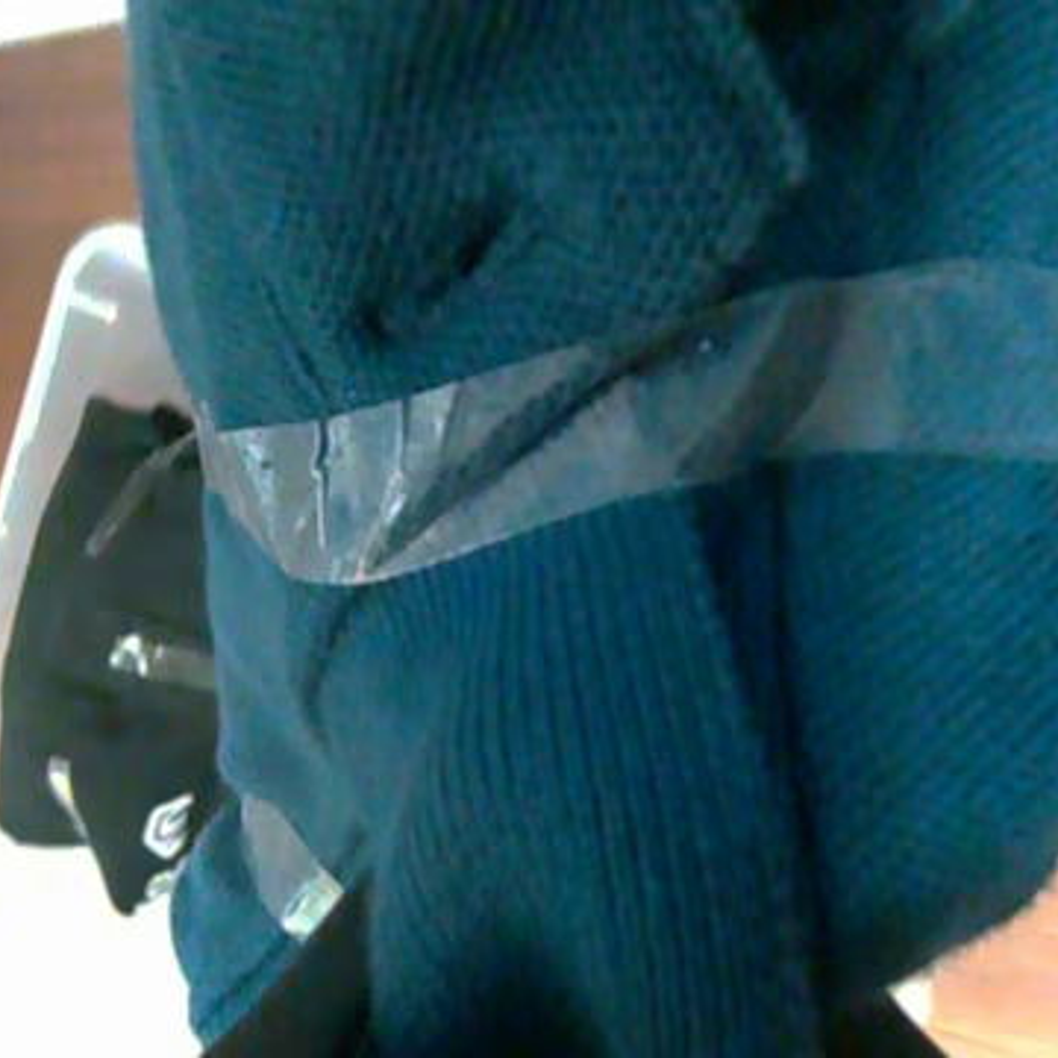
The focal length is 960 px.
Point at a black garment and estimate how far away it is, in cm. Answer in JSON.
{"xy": [110, 700], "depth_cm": 36.6}
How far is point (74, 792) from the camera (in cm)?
36.9
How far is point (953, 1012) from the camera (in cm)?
34.9
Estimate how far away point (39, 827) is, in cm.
38.5
